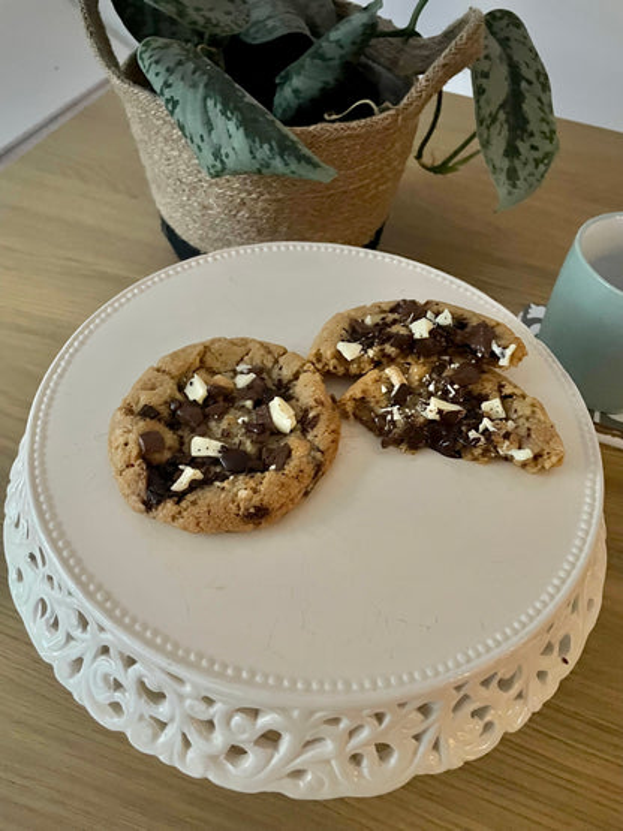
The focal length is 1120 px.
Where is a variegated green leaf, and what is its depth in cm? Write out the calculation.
Pixel: (512, 110)
Endpoints: (503, 11), (521, 199)
Span in the image = √((521 - 503)² + (199 - 11)²) = 189 px
Physical span ≈ 11.1 cm
Distance = focal length · physical span / span in the image = 1120 · 11.1 / 189 = 65.8 cm
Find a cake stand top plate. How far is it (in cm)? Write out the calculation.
Pixel: (360, 526)
Endpoints: (32, 414), (571, 584)
Span in the image = √((571 - 32)² + (584 - 414)²) = 565 px
Physical span ≈ 27.5 cm
Distance = focal length · physical span / span in the image = 1120 · 27.5 / 565 = 54.5 cm
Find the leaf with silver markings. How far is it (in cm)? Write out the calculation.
Pixel: (223, 117)
Endpoints: (138, 50), (328, 180)
Span in the image = √((328 - 138)² + (180 - 50)²) = 230 px
Physical span ≈ 11.8 cm
Distance = focal length · physical span / span in the image = 1120 · 11.8 / 230 = 57.5 cm
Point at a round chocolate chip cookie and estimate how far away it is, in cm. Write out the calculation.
Pixel: (222, 434)
Endpoints: (114, 467), (333, 405)
Span in the image = √((333 - 114)² + (467 - 405)²) = 228 px
Physical span ≈ 11.6 cm
Distance = focal length · physical span / span in the image = 1120 · 11.6 / 228 = 57.0 cm
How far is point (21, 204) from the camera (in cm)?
83.3
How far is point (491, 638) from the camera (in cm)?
51.4
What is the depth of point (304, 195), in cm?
67.6
